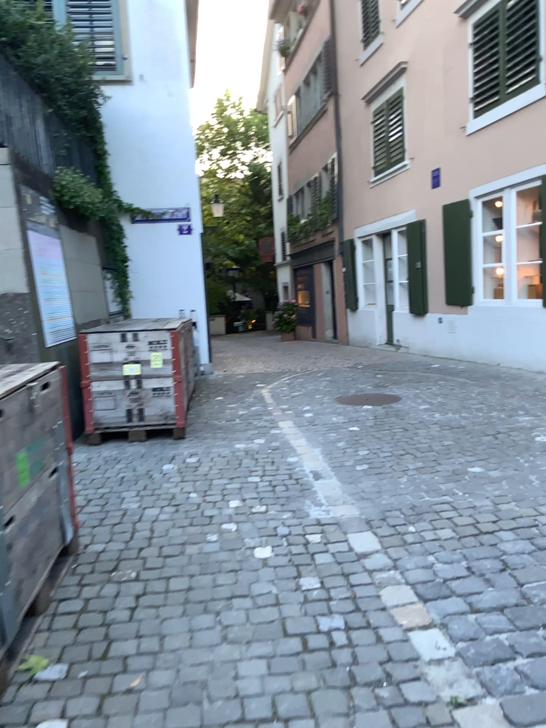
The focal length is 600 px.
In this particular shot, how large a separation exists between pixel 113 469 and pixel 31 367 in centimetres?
189

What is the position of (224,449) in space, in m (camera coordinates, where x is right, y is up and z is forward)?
(-0.37, -0.73, 4.71)

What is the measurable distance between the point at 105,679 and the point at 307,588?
2.88ft

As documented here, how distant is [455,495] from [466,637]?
1.39 m

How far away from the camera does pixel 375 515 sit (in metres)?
3.29

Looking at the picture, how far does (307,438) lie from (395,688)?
3093 millimetres

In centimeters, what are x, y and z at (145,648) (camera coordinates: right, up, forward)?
(-46, -106, 218)

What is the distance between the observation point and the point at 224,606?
2.44m

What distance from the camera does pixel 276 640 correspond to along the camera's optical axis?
2.19 m

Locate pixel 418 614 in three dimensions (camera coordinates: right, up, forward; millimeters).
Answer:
(559, -988, 2303)

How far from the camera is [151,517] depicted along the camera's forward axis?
3383 millimetres

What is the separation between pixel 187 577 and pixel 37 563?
642 millimetres

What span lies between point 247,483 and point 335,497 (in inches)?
24.3

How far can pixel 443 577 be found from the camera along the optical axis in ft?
8.40

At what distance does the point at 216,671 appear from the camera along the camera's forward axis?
2.03 meters

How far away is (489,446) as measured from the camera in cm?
430

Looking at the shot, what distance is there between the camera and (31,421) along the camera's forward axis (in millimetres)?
2416

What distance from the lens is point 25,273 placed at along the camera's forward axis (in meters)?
4.62
